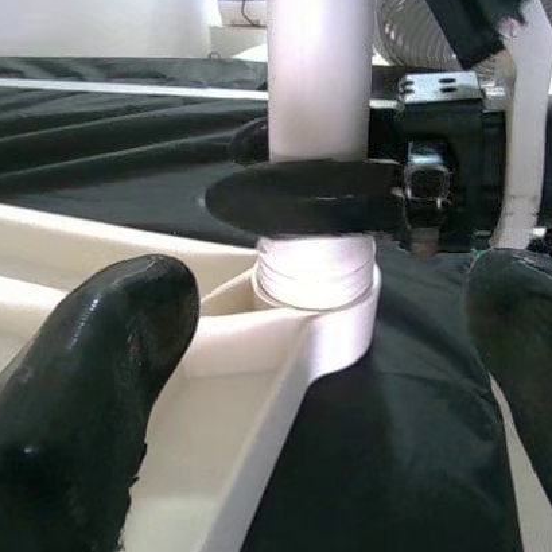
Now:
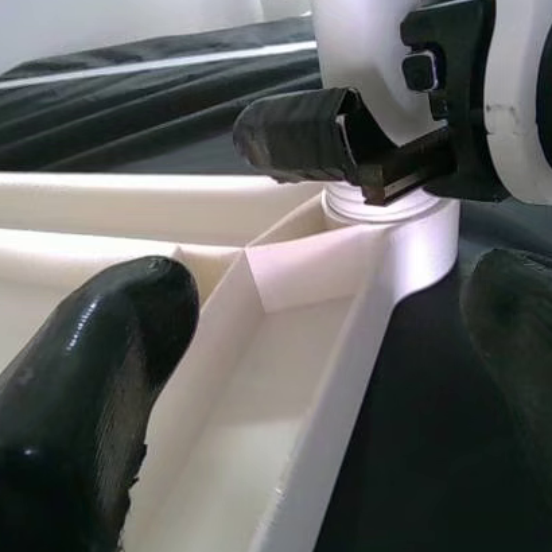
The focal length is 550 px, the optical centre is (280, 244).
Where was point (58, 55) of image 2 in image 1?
out of view
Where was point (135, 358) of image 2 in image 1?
on the gripper
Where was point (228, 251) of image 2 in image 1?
hidden
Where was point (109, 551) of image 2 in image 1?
on the gripper
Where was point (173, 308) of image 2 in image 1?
on the gripper
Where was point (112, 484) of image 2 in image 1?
on the gripper
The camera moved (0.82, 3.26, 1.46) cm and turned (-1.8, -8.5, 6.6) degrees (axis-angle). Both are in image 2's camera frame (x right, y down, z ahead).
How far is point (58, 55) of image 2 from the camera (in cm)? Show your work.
Match in image 1: out of view, so can't triangulate
Depth ≈ 84.5 cm
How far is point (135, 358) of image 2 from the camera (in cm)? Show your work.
Match in image 1: it moves with the camera, so can't triangulate
Depth ≈ 7.4 cm
